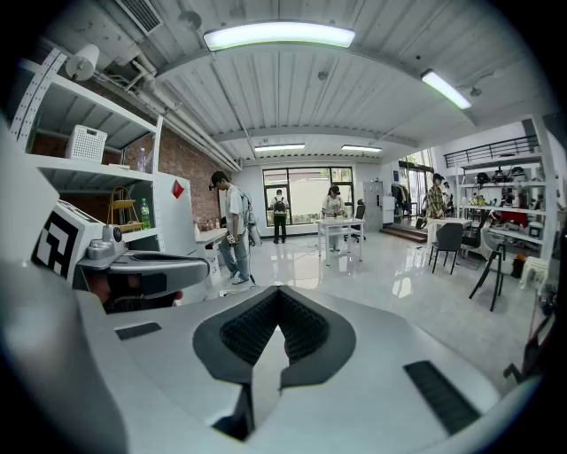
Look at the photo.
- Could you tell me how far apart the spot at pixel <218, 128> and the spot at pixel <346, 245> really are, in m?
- about 4.2 meters
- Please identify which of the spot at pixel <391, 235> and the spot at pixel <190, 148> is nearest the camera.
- the spot at pixel <190, 148>
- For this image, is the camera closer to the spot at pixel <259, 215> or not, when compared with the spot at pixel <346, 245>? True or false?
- false
